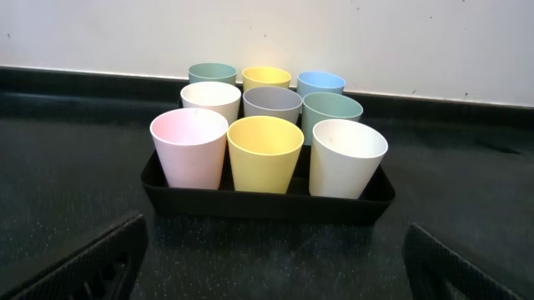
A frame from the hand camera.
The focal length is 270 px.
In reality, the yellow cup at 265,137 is 6.5 cm wide.
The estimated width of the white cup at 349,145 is 6.4 cm.
